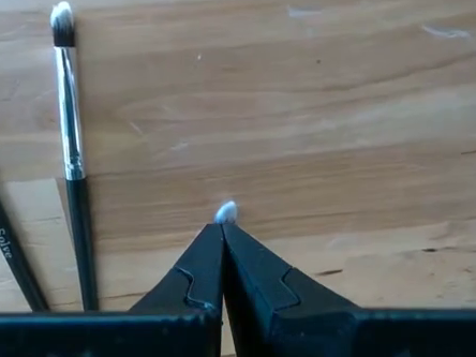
Prompt: How much more forward travel do the fingers need to be level with the thin brush @ column 226, row 211, in millimetres?
Response: 16

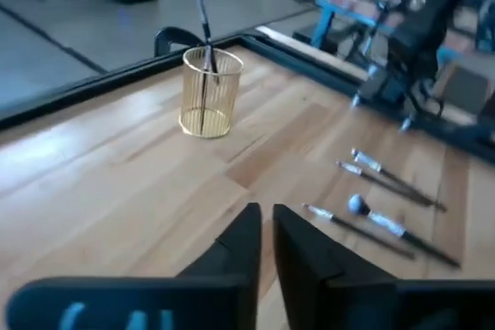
Prompt: How much more forward travel do the fingers need to be level with the cup @ column 207, row 55, in millimetres?
Response: 315

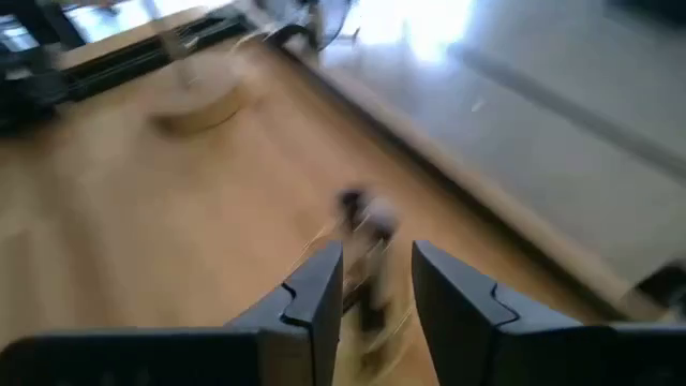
Prompt: How much more forward travel do the fingers need to be level with the cup @ column 364, row 253, in millimetres?
Response: 89

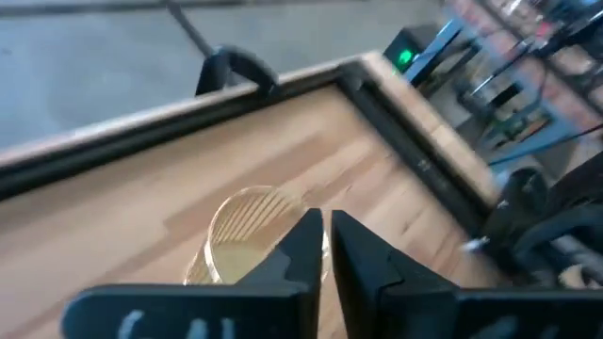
Prompt: How much more forward travel do the fingers need to be level with the cup @ column 247, row 236, in millimetres?
Response: 157

